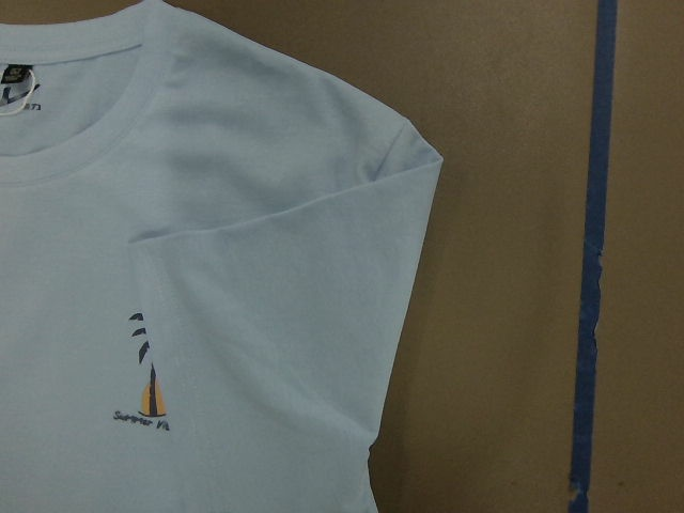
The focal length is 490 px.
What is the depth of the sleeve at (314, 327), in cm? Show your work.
Real size ≈ 15.8 cm
Edges: (286, 211), (355, 492)
Size in pixels = √((355 − 286)² + (492 − 211)²) = 289 px
Depth = focal length × real size / size in pixels = 490 × 15.8 / 289 = 26.8 cm
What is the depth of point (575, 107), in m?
0.264
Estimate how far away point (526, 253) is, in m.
0.266
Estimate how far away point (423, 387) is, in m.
0.270
